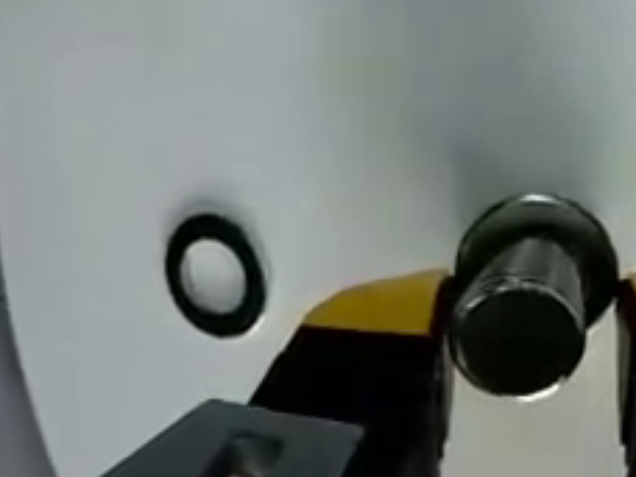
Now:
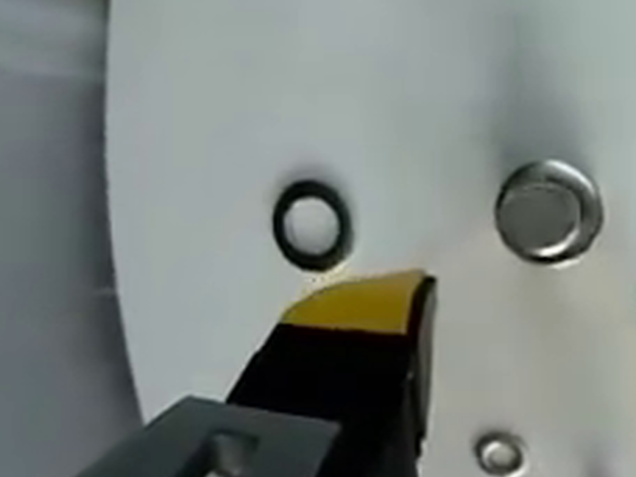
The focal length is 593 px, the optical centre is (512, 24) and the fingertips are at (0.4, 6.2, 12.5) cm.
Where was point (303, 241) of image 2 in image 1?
[204, 295]
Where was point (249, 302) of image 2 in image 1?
[151, 366]
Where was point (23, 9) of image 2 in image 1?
out of view
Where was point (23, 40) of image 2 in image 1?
out of view
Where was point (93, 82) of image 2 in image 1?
out of view
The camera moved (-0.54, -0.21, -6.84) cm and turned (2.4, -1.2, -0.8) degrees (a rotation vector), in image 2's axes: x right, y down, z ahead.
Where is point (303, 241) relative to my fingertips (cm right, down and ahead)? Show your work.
In image 1: (204, 295)
Lens distortion: too large to triangulate
Depth by eye ≈ 21.0 cm
Right of the camera ≈ -8.2 cm
Down from the camera ≈ 8.5 cm
From the fingertips = (right, down, depth) − fingertips = (-8.2, 8.5, 21.0) − (0.4, 6.2, 12.5) = (-8.6, 2.3, 8.5) cm
Between the fingers? no
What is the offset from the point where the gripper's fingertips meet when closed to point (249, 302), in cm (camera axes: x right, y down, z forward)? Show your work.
In image 1: (151, 366)
Lens distortion: too large to triangulate
Depth by eye ≈ 20.4 cm
Right of the camera ≈ -10.6 cm
Down from the camera ≈ 11.3 cm
From the fingertips = (right, down, depth) − fingertips = (-10.6, 11.3, 20.4) − (0.4, 6.2, 12.5) = (-11.0, 5.1, 7.9) cm
Between the fingers? no
